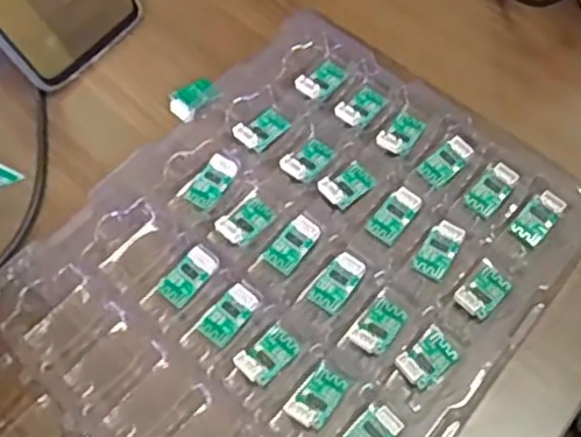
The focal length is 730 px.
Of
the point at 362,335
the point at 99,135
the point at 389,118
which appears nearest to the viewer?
the point at 362,335

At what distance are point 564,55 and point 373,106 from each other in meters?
0.121

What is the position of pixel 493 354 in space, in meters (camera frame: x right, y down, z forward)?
(0.096, 0.065, 0.344)

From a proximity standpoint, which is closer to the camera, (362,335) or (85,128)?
(362,335)

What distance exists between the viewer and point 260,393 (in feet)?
1.156

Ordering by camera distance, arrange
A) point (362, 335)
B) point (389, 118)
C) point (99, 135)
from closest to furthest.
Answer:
point (362, 335) → point (389, 118) → point (99, 135)

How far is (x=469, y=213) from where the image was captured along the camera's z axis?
0.377 metres

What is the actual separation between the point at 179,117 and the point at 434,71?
14.8cm

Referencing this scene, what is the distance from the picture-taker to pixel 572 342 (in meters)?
0.339

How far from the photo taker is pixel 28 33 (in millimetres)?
415

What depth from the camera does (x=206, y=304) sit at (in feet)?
1.202

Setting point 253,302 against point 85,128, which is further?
point 85,128

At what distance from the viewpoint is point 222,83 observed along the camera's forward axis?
0.426 meters

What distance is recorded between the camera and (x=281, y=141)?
407mm

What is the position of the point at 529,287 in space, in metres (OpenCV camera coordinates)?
(0.117, 0.034, 0.351)

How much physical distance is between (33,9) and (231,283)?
0.183 metres

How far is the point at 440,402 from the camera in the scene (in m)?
0.337

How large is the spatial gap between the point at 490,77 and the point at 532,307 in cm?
14.0

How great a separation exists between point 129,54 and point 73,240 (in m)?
0.121

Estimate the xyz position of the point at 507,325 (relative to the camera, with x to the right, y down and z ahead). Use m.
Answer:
(0.105, 0.052, 0.348)

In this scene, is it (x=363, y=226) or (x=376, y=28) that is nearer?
(x=363, y=226)

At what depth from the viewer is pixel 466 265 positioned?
0.347 metres

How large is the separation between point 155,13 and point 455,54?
0.615 feet
